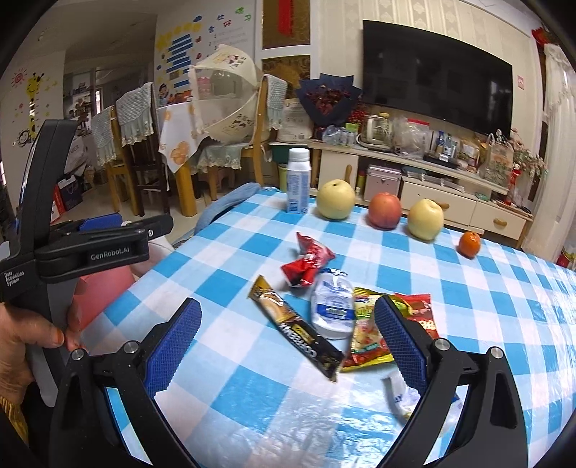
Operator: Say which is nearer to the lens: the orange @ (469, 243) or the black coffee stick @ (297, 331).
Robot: The black coffee stick
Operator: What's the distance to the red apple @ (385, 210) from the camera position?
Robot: 39.9 cm
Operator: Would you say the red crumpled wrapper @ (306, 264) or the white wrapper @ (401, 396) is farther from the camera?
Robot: The red crumpled wrapper
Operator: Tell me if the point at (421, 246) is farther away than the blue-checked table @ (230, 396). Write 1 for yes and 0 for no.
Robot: 1
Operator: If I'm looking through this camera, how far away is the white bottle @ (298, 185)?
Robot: 43.9 cm
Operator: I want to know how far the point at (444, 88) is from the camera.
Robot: 97.8 cm
